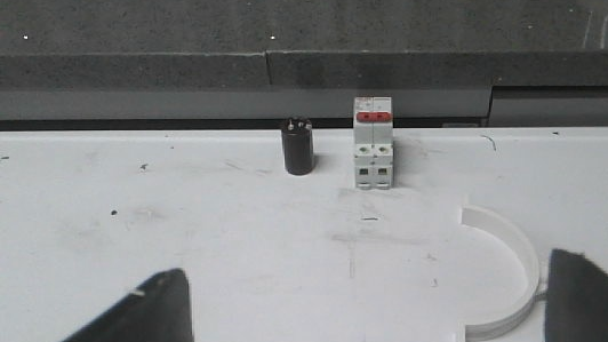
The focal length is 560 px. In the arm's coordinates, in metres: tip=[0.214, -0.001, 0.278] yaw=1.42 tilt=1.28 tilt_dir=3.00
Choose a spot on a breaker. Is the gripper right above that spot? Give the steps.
Breaker: at (372, 110)
Spot straight below the gripper: below the image
Gap right in the image: about -0.003 m
Gap up in the image: about 0.358 m
Image right, in the arm's axes = (cos(yaw), sin(yaw)) = (cos(1.42), sin(1.42)) = (0.150, 0.989)
Image up, in the arm's axes = (-sin(yaw), cos(yaw)) = (-0.989, 0.150)
Move = gap right * image right + gap up * image up = -0.003 * (0.150, 0.989) + 0.358 * (-0.989, 0.150) = (-0.355, 0.051) m
New position = tip + move = (0.214, -0.001) + (-0.355, 0.051) = (-0.141, 0.050) m
Length of the move = sqrt((-0.355)^2 + 0.051^2) = 0.359 m
Lined up (within 0.02 m)? 0.359 >= 0.02, so no
